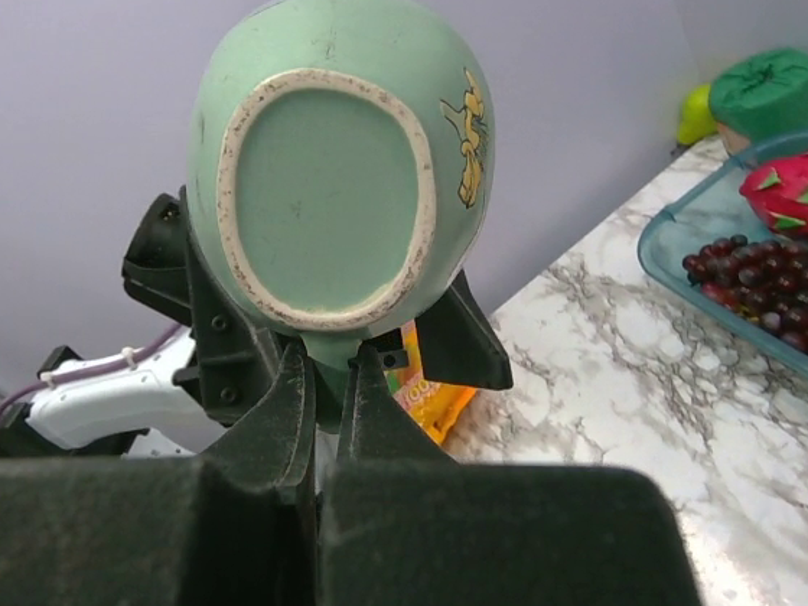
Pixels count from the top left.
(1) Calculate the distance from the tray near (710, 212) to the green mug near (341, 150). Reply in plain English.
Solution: It's about 71.7 centimeters.
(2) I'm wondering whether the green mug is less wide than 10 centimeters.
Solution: yes
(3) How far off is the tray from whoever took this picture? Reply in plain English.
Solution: The tray sits about 67.7 centimeters away.
